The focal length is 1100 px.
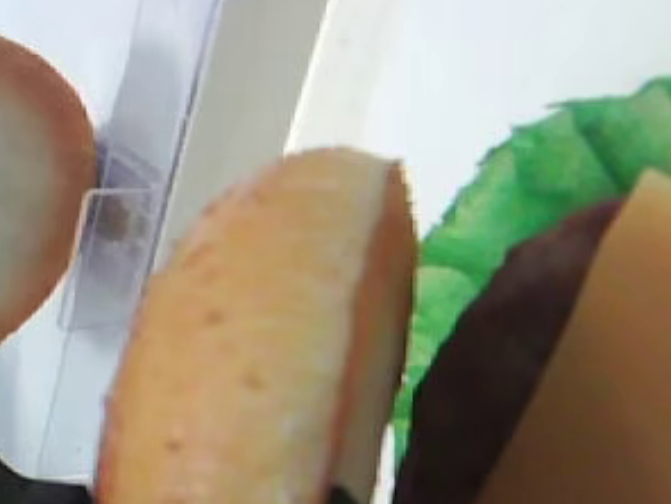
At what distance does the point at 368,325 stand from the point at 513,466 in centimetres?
5.4

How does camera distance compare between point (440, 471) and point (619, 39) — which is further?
point (619, 39)

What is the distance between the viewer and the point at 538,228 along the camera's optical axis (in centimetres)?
19.0

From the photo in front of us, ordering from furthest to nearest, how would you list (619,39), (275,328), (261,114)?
1. (261,114)
2. (619,39)
3. (275,328)

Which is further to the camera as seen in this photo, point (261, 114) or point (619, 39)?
point (261, 114)

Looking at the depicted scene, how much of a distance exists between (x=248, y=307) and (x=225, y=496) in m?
0.019

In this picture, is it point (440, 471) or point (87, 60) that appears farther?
point (87, 60)

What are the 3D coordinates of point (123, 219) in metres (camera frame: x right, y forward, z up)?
(-0.054, 0.278, 0.009)

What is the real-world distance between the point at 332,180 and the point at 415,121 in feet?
0.394

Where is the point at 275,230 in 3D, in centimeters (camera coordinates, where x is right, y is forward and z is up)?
(-0.6, 11.4, 0.2)

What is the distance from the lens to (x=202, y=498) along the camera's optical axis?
0.098m

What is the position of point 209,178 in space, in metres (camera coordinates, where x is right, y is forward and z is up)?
(-0.030, 0.263, 0.018)

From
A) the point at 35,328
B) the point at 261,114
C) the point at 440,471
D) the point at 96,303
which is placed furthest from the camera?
the point at 35,328

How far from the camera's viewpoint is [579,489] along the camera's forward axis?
152mm

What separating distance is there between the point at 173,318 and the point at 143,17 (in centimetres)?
20.7

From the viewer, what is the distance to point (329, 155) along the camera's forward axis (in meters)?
0.128

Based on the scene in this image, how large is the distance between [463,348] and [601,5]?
0.073 m

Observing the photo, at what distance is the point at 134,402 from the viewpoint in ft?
0.347

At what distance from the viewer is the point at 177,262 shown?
116 mm

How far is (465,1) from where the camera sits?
0.230 meters

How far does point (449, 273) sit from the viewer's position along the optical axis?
0.667 ft

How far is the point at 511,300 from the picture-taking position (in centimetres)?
16.7

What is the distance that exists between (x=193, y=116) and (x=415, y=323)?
0.261ft
